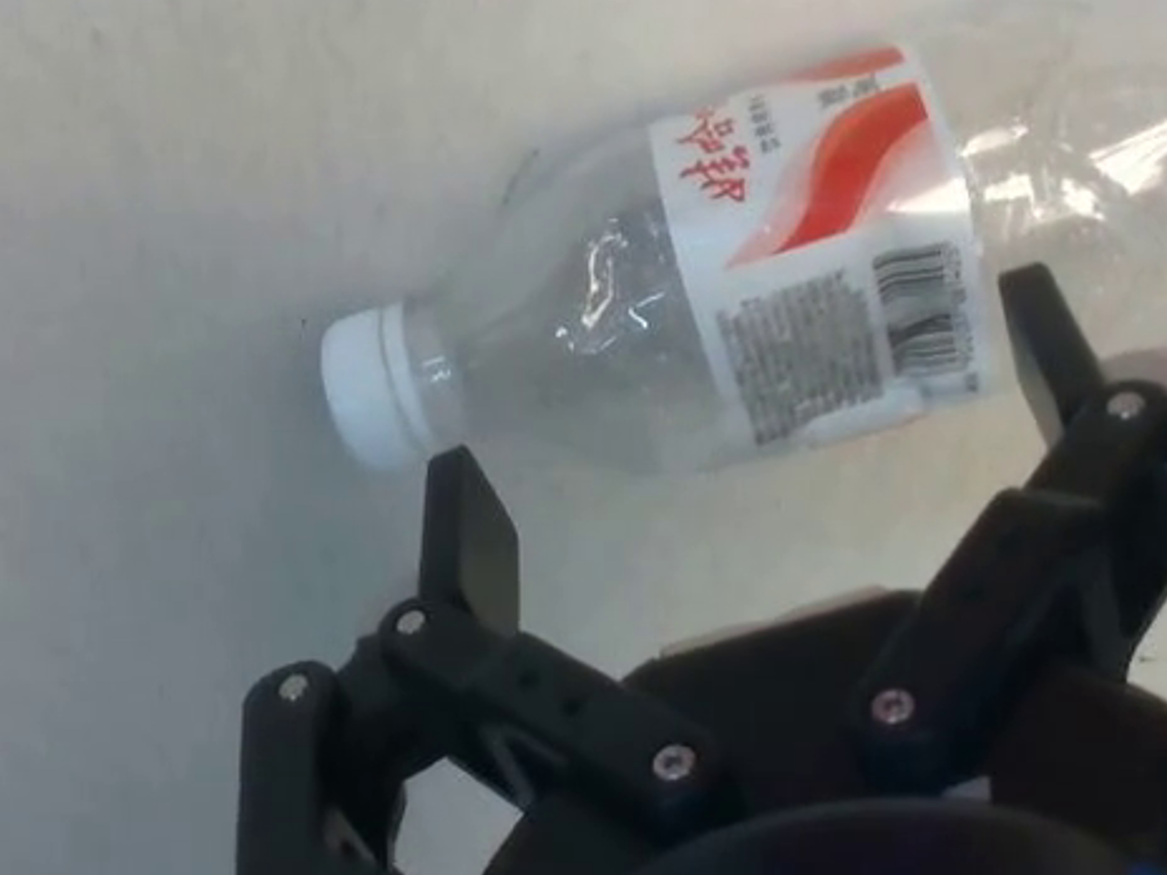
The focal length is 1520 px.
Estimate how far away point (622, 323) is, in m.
0.271
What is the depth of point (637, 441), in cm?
28.7
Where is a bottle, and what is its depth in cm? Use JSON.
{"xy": [750, 277], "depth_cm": 25.8}
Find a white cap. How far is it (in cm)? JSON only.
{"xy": [370, 385], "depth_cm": 28.9}
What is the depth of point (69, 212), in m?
0.309
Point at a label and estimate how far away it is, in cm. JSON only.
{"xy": [818, 204], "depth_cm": 25.4}
